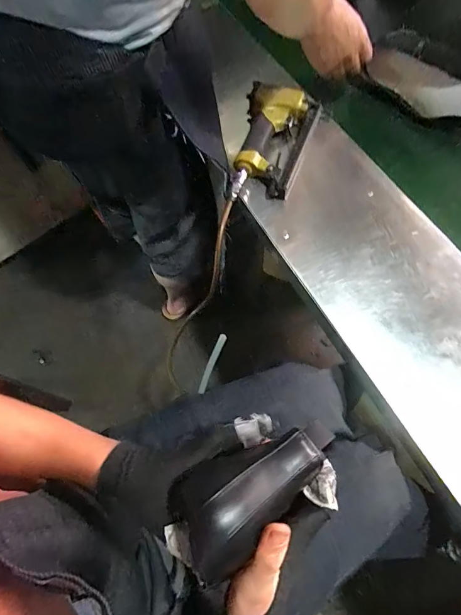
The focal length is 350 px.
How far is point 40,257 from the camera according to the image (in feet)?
4.417

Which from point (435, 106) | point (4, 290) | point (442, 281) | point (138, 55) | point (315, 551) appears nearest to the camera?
point (315, 551)

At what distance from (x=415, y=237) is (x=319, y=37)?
0.354m

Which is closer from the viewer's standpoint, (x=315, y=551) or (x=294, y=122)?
(x=315, y=551)

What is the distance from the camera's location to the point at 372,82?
694 millimetres

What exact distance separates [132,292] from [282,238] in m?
0.936

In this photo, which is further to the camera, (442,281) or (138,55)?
(442,281)

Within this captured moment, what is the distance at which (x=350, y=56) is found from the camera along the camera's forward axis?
62.2 centimetres

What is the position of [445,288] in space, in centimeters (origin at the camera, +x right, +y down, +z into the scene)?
(30.1, -2.4, 50.6)

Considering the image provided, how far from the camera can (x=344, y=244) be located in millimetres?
548

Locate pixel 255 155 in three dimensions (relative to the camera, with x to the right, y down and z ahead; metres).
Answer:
(0.040, -0.247, 0.597)

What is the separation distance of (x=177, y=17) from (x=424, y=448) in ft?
2.050

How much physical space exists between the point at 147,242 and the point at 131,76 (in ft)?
1.299

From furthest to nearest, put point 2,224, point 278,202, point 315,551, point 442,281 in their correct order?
point 2,224 > point 278,202 > point 442,281 > point 315,551

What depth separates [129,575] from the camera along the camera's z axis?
1.130 ft

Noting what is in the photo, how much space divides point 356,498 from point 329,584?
0.324ft

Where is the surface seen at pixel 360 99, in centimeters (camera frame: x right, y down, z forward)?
(25.0, -39.9, 71.5)

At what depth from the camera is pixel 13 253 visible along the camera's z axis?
133.0 centimetres

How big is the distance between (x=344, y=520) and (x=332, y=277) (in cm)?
32.0

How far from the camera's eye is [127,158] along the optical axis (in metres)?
0.617

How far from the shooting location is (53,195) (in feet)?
3.819

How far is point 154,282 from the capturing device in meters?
1.367

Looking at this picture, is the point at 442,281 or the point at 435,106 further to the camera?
the point at 435,106
